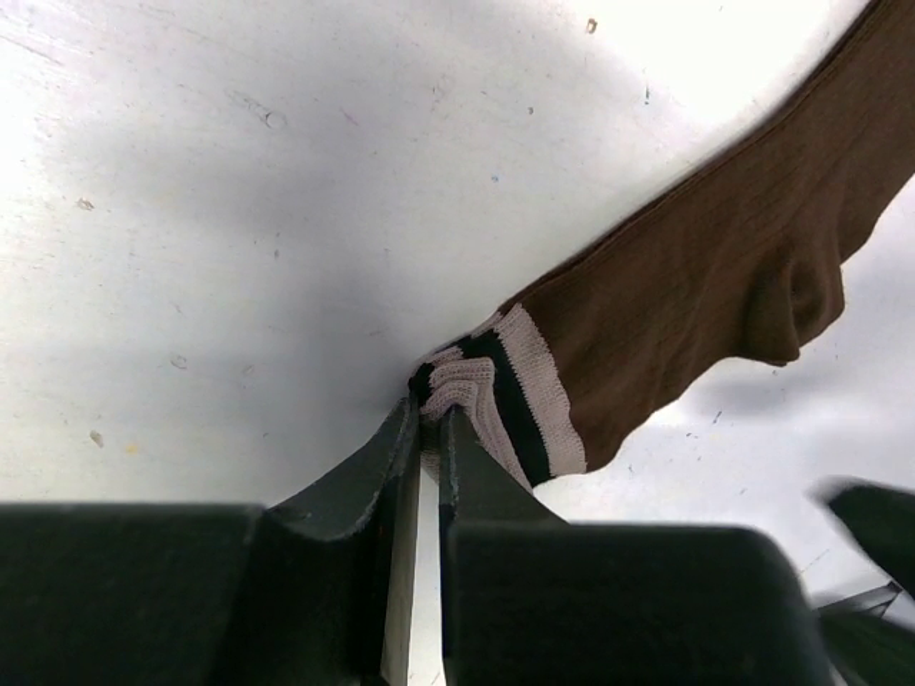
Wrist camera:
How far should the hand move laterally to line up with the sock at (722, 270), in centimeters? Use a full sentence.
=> The side offset from the fingertips to the sock at (722, 270) works out to 9.2 cm right.
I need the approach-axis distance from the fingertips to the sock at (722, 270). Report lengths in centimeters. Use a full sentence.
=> The along-axis distance from the fingertips to the sock at (722, 270) works out to 5.3 cm.
